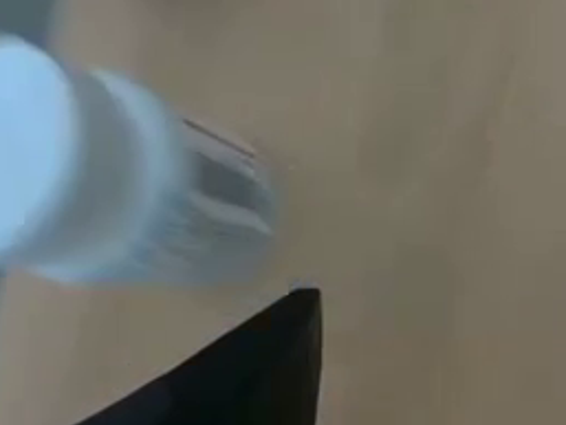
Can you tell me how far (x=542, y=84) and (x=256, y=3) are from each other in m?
0.096

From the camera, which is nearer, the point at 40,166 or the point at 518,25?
the point at 40,166

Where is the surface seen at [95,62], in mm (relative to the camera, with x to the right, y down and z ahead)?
(-61, -50, 254)

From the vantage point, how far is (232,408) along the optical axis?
0.070m

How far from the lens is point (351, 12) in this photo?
223mm

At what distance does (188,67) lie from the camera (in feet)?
0.791

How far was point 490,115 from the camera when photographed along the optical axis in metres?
0.203

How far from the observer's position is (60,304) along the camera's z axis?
0.811 ft

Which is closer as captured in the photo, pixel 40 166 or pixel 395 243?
pixel 40 166

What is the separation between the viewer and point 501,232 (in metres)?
0.198

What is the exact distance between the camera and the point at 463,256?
20.1 cm

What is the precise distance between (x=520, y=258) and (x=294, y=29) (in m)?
0.101

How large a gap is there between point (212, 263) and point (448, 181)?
7.1cm

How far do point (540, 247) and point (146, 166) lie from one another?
109mm

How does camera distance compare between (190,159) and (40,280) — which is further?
(40,280)

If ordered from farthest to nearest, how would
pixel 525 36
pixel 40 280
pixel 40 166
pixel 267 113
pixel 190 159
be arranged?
pixel 40 280 → pixel 267 113 → pixel 525 36 → pixel 190 159 → pixel 40 166

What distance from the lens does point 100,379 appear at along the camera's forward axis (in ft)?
0.783

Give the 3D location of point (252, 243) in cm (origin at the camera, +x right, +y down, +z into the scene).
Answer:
(-0.8, 0.9, 21.3)

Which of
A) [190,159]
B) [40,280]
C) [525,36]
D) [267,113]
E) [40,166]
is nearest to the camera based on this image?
[40,166]

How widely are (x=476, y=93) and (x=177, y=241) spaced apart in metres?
0.096

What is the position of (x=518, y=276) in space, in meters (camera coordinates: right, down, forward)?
(0.067, 0.018, 0.195)

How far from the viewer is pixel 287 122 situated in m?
0.226

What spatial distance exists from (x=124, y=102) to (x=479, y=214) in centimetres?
10.2
